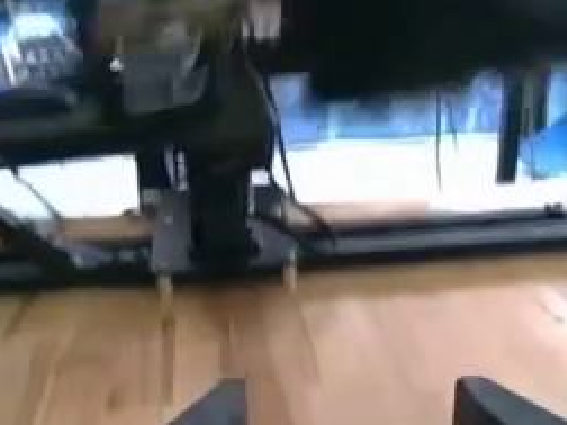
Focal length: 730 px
Input: Would you say pixel (x=163, y=405) lies more than 10 inches from where the camera is? (Y/N)
Output: Y
Input: Would you say pixel (x=277, y=306) lies more than 42 inches from where the camera is? (Y/N)
Output: N
Input: Would you say pixel (x=55, y=77) lies more than 20 inches from where the camera is? (Y/N)
Output: Y
Input: Would you say pixel (x=304, y=225) lies more than 10 inches from where the camera is? (Y/N)
Output: Y
Input: Would you say pixel (x=124, y=338) lies more than 12 inches from where the camera is? (Y/N)
Output: Y
Input: Would you say pixel (x=334, y=68) lies more than 5 inches from where the camera is? (Y/N)
Output: Y
